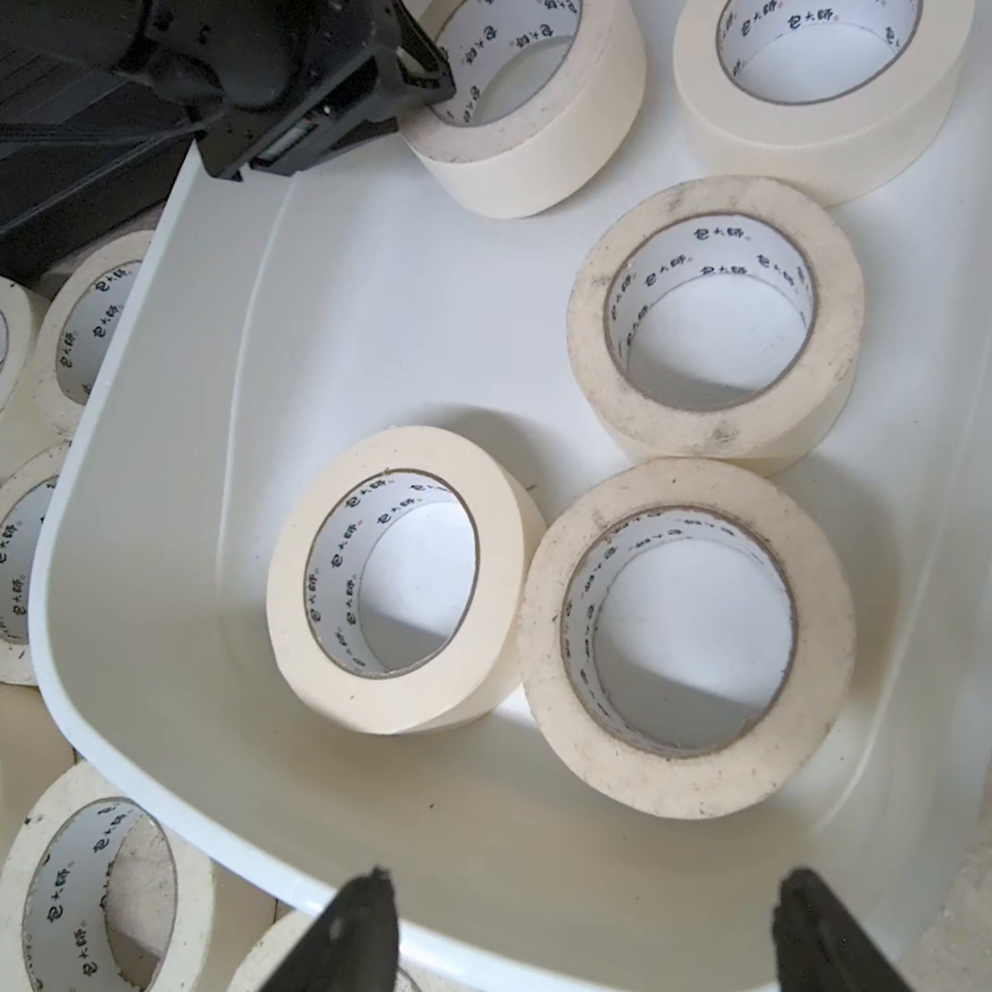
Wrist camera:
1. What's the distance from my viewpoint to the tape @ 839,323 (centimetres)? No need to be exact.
24
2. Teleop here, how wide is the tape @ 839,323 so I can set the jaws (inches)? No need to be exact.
4
